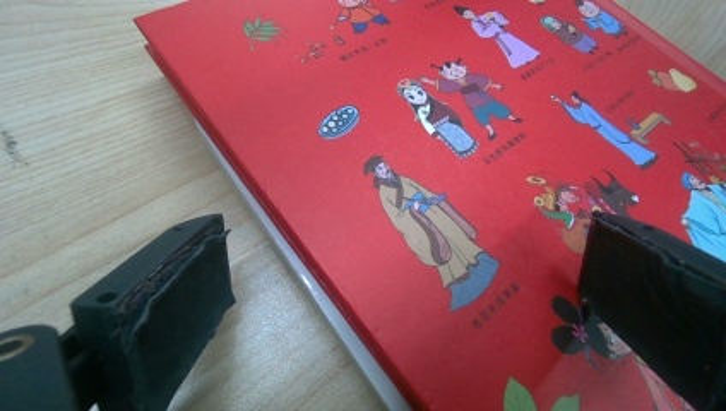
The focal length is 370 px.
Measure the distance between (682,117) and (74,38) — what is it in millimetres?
217

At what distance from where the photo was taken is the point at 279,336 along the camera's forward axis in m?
0.102

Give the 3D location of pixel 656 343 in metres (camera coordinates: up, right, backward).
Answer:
(-0.025, 0.054, -0.067)

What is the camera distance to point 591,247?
81 mm

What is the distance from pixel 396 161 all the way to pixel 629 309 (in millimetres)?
59

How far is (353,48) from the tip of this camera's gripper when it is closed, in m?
0.056

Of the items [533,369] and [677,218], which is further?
[677,218]

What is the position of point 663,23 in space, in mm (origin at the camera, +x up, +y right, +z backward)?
(109, 181, -221)

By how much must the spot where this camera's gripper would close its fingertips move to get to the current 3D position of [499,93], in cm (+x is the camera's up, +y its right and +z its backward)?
(4.1, 3.1, -0.1)

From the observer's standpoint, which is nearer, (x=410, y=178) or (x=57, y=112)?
(x=410, y=178)

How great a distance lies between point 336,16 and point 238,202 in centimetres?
6.9

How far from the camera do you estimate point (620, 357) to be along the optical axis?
80 millimetres

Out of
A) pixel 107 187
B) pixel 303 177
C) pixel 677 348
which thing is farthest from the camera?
pixel 107 187

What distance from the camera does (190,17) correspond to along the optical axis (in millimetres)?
110

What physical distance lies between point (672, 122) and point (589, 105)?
0.093 ft

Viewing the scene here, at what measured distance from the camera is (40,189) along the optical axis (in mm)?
109

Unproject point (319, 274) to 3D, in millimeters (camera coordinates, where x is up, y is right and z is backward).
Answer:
(-16, -10, -85)

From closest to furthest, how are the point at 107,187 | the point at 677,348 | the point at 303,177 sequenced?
1. the point at 677,348
2. the point at 303,177
3. the point at 107,187

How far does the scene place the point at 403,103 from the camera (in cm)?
10.5

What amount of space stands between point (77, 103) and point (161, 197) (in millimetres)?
48

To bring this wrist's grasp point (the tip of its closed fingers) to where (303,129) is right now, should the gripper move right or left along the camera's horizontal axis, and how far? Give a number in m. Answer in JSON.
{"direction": "left", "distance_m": 0.026}

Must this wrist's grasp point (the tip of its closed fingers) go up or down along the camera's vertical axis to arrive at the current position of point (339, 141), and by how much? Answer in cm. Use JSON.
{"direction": "up", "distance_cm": 2.3}

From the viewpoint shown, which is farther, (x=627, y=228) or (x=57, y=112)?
(x=57, y=112)

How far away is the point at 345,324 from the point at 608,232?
0.063m

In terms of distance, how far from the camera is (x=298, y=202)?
8.7 cm

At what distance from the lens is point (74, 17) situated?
0.467 ft

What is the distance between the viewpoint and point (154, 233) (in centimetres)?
10.9
